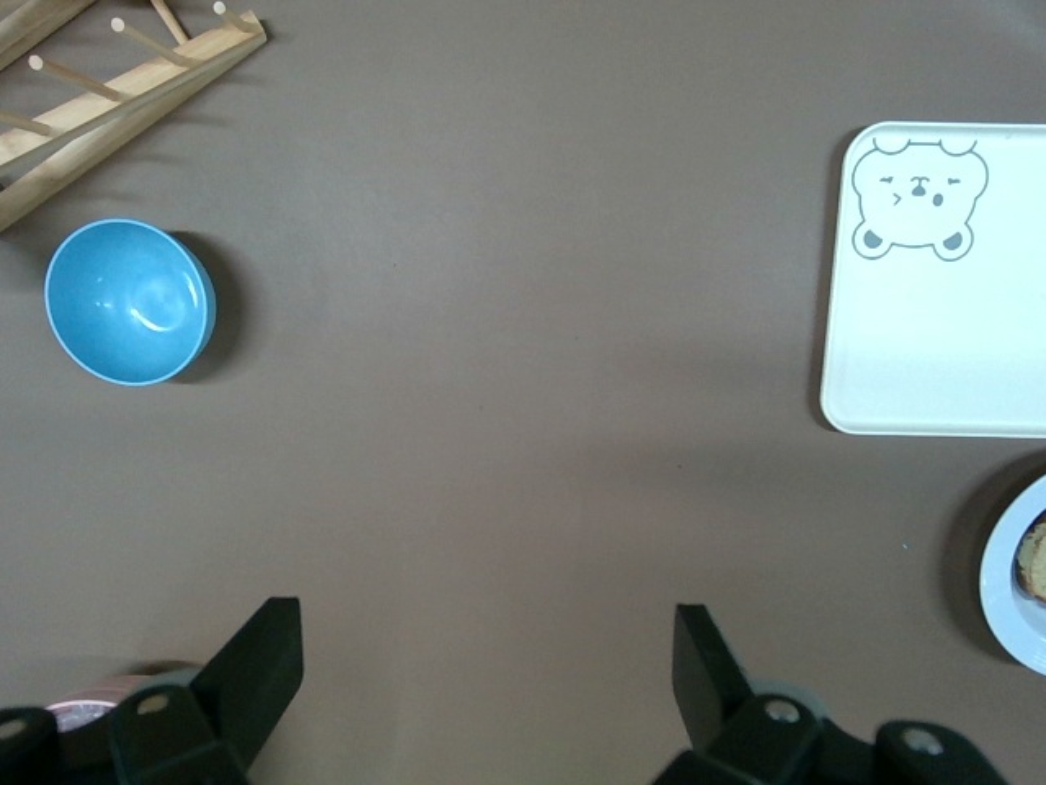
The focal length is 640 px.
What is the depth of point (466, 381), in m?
0.575
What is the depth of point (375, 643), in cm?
61.7
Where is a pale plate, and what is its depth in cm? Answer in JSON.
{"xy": [1009, 596], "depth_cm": 57.2}
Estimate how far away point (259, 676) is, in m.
0.127
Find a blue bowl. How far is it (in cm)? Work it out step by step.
Pixel: (129, 303)
Edges: (80, 365), (175, 238)
Apparent size = sqrt((175 - 80)^2 + (365 - 238)^2) = 159 px
True size: about 13.5 cm
Depth = focal length * true size / apparent size = 640 * 13.5 / 159 = 54.3 cm
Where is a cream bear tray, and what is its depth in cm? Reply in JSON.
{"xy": [934, 326], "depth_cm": 55.9}
